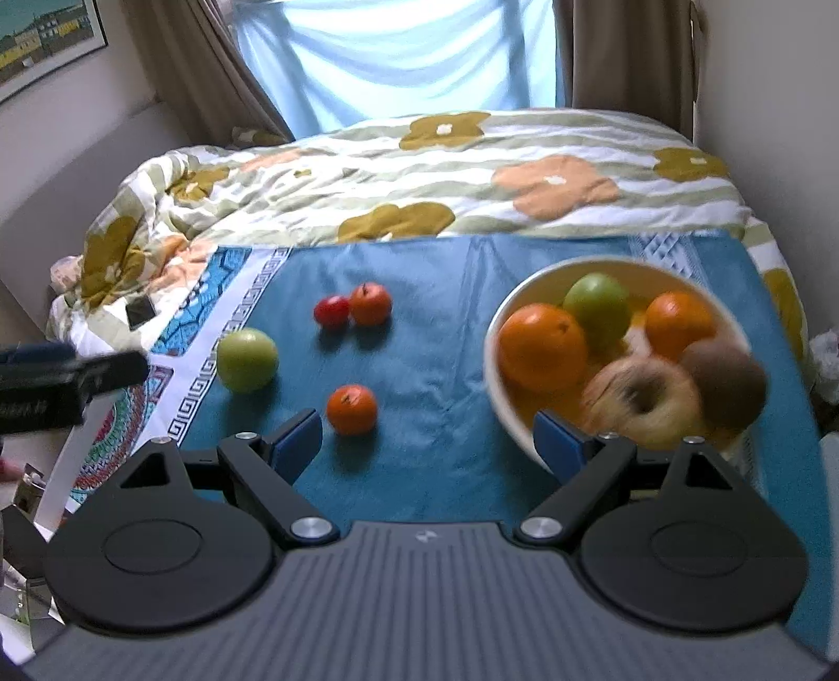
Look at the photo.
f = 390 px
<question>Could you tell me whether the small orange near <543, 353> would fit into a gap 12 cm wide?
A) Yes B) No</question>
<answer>A</answer>
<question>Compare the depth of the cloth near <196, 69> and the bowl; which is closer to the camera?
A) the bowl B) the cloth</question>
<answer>A</answer>
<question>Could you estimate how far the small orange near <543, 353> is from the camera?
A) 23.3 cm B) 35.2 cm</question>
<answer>A</answer>
